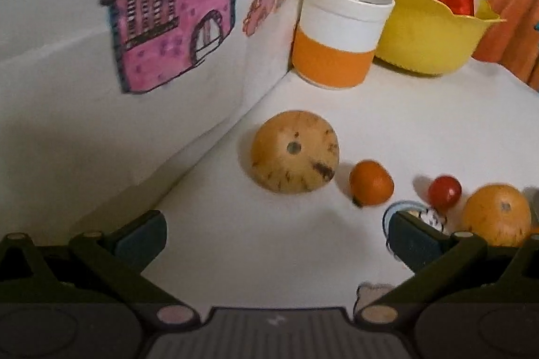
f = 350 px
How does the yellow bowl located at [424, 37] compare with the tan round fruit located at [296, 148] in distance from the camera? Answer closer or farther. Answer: farther
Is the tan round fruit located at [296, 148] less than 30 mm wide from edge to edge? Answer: no
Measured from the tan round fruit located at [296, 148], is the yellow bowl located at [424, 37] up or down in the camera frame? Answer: up
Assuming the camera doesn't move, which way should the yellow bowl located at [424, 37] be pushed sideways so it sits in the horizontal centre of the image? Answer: left
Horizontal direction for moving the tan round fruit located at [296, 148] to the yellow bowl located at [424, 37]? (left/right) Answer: right
